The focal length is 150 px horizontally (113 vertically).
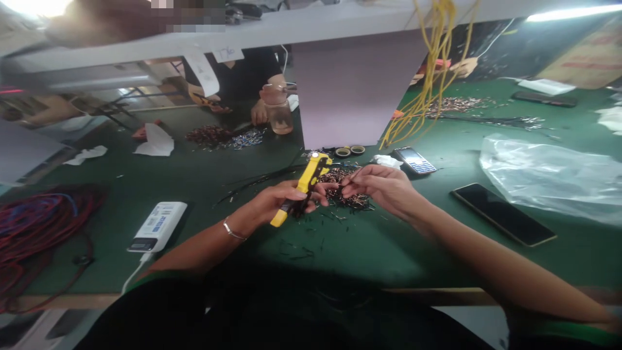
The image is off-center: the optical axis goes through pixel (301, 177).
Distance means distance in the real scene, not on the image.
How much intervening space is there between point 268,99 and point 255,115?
0.195 meters

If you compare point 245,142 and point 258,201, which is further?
point 245,142

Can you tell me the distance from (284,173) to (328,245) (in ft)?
0.875

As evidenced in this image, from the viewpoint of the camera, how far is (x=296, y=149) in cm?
51.6

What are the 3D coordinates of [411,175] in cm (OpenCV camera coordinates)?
(30.1, -0.6, 42.3)

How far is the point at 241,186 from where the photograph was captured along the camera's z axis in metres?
0.450

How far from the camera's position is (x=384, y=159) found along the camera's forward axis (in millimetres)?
435

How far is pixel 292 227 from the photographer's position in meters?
0.354

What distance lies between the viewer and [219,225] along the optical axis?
27.6 cm

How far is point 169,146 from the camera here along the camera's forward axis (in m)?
0.601

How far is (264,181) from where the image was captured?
17.67 inches

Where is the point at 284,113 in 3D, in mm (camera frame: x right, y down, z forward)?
(-56, -274, 507)

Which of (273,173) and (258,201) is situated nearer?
(258,201)

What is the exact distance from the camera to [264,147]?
0.551 m

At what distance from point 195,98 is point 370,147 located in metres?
0.679

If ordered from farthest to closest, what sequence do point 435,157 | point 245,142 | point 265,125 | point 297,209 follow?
1. point 265,125
2. point 245,142
3. point 435,157
4. point 297,209

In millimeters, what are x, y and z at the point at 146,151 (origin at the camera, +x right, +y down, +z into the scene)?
(-590, -128, 587)

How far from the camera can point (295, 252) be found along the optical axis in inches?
12.80

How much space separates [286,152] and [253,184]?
175mm

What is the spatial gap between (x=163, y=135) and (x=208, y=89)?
60.4cm

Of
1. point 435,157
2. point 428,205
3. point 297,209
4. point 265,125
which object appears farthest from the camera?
point 265,125

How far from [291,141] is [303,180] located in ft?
1.150
